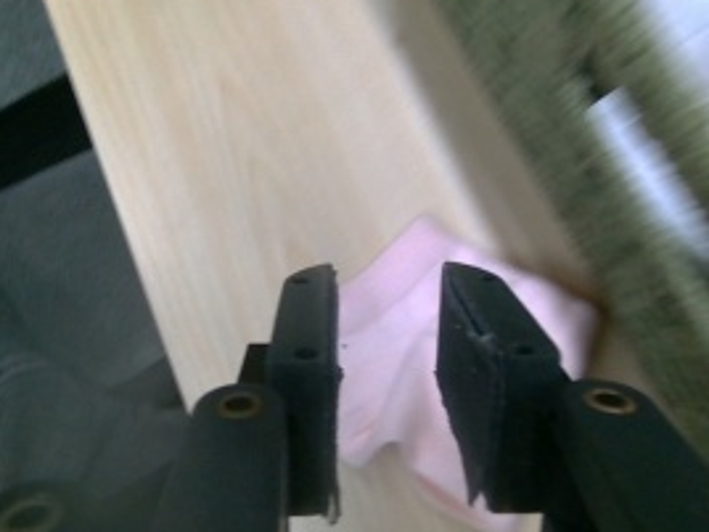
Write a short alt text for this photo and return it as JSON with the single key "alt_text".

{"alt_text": "Dark gripper fingers positioned over a pink cloth on a light wooden surface"}

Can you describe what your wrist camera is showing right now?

Two dark gripper fingers reach in from the bottom of the view, with a pink cloth lying on a light wooden surface between and beyond them. To the right is a blurry green, carpet-like area with a whitish object on it, and dark grey material fills the left side.

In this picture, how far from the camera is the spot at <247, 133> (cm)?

Roughly 26 centimeters

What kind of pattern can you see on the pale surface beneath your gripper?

It has a faint, light wood-grain pattern.

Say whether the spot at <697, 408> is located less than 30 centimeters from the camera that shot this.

Yes

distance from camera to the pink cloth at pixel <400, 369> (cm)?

Roughly 23 centimeters

